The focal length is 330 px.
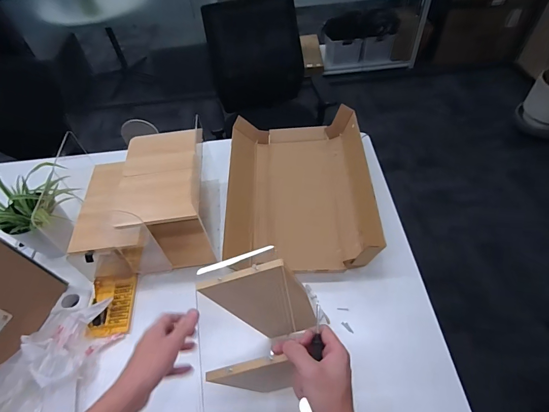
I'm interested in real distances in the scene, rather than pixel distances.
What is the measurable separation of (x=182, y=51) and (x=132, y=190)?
1.907m

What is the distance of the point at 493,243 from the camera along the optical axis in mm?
1626

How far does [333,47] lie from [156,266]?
213.1 cm

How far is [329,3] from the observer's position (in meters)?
2.316

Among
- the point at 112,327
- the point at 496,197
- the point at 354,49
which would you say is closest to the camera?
the point at 112,327

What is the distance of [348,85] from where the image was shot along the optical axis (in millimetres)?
2476

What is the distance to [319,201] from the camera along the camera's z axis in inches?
40.82

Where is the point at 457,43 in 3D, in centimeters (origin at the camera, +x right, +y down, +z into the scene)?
(125.9, -111.3, 229.3)

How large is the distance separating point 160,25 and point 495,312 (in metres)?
2.597

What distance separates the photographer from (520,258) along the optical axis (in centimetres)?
150.5

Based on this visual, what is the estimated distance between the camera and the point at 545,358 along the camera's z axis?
1263 mm

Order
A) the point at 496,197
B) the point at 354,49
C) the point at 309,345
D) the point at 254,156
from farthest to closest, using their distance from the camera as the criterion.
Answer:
the point at 354,49 → the point at 496,197 → the point at 254,156 → the point at 309,345

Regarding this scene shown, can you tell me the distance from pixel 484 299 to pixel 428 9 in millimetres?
1883

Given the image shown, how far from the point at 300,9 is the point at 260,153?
168.9 cm

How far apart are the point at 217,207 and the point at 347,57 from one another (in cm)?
189.9

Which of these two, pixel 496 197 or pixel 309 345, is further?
pixel 496 197

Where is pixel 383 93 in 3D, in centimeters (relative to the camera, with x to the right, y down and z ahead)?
(78.9, -81.1, 241.0)

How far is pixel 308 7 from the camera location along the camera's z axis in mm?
2370

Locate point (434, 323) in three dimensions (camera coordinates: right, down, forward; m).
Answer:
(0.373, 0.276, 0.781)

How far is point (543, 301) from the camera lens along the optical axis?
1345 millimetres

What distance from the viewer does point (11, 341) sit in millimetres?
797

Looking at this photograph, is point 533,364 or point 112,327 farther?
point 533,364

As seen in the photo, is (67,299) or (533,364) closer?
(67,299)
